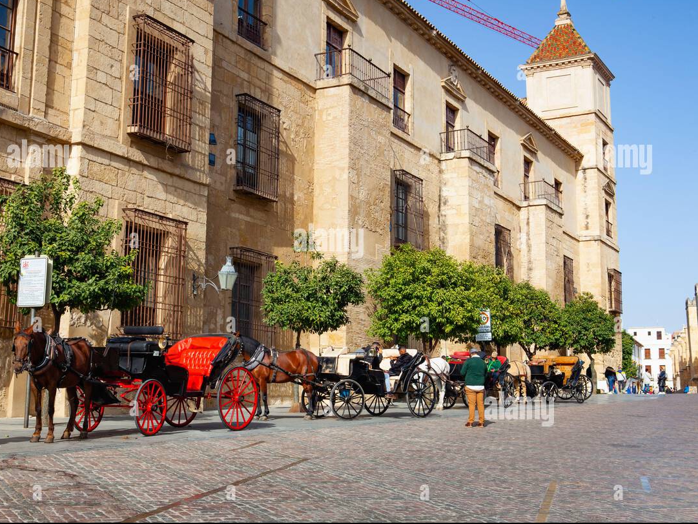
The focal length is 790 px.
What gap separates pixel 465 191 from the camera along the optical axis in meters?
30.3

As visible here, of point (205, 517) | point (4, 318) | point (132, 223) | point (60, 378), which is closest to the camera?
point (205, 517)

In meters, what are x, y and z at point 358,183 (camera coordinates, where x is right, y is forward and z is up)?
(0.26, 23.37, 2.29)

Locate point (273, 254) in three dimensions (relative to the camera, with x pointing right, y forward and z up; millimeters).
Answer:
(-2035, 21365, 208)

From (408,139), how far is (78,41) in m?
14.9

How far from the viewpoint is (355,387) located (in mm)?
15192

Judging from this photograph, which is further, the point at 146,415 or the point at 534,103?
the point at 534,103

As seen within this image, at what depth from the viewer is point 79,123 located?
48.8 feet

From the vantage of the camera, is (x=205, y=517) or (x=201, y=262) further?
(x=201, y=262)

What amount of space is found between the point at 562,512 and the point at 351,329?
16.5 meters

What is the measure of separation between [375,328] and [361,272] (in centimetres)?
165

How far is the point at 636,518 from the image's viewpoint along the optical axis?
19.0 ft

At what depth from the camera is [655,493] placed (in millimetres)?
7056

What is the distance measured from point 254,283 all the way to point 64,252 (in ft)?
30.9

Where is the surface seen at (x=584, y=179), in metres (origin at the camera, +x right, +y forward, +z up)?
(13.87, 47.37, 4.84)

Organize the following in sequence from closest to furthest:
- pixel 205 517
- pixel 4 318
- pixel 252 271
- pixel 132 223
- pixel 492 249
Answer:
pixel 205 517 < pixel 4 318 < pixel 132 223 < pixel 252 271 < pixel 492 249

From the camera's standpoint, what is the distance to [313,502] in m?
6.29

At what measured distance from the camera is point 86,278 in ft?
38.8

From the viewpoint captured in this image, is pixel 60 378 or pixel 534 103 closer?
pixel 60 378

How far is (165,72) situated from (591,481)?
1282cm

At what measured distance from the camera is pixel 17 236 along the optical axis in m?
11.7

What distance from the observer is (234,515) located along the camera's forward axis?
558cm

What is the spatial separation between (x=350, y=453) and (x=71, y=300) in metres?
4.83
